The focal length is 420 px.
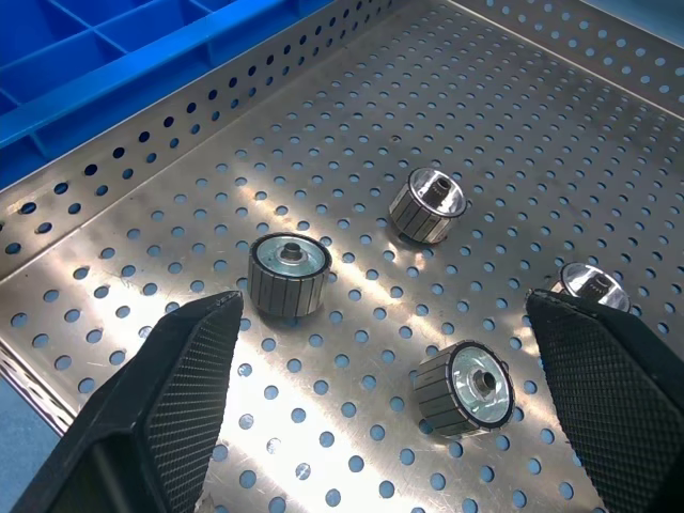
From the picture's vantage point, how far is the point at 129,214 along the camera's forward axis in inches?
8.97

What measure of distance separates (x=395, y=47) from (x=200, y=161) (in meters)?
0.196

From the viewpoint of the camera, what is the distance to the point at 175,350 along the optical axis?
69 millimetres

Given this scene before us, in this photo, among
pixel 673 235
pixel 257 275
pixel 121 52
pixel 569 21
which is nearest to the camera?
pixel 257 275

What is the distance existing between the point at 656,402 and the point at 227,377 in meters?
0.079

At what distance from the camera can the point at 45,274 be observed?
203 mm

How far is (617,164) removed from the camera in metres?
0.318

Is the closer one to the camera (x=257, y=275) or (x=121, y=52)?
(x=257, y=275)

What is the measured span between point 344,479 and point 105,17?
316mm

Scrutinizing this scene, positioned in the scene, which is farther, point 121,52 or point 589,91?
point 589,91

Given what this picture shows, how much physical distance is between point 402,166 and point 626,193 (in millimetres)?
168

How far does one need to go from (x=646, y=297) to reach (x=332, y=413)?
8.15 inches

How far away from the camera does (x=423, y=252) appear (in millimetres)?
248

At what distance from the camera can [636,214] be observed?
292mm

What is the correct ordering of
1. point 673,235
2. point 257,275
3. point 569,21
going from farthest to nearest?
point 569,21 → point 673,235 → point 257,275

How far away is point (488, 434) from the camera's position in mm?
197

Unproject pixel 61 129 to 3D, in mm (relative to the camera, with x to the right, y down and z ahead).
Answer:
(-122, -55, 184)

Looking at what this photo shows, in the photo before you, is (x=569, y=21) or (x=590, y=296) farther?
(x=569, y=21)

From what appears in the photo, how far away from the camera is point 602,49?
352 millimetres

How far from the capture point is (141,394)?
0.061 metres

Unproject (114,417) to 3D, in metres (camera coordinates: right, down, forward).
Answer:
(-0.031, 0.023, 0.058)

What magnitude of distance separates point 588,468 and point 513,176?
0.246 meters

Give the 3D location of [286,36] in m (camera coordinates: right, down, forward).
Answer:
(-0.032, -0.139, 0.267)
